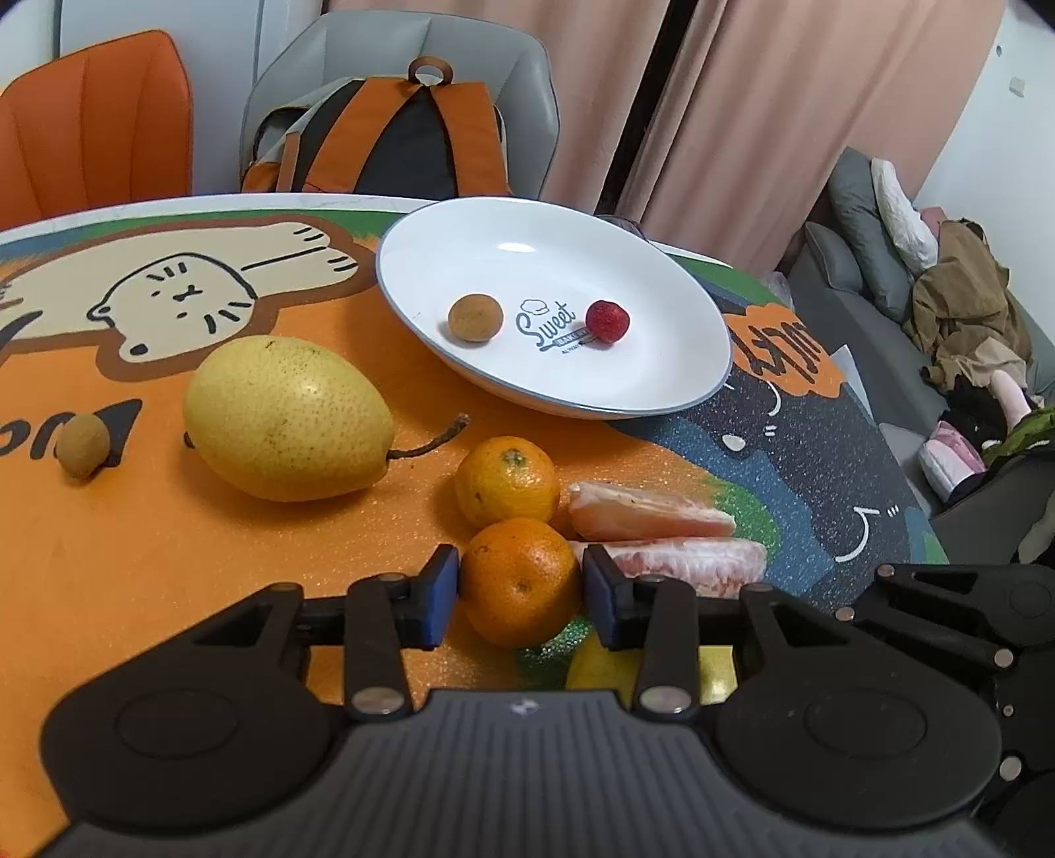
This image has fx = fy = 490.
between the white plate and the mandarin which is further from camera
Return JSON. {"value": "white plate"}
Compute the depth of the strawberry in camera coordinates. (Unit: inches) Return JSON. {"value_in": 10.8}
Not the length, the width: how wide is the strawberry in inches? Return JSON. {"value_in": 1.0}
Please tell me the depth of the longan as seen from the camera. (Unit: inches) Return JSON. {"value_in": 9.7}
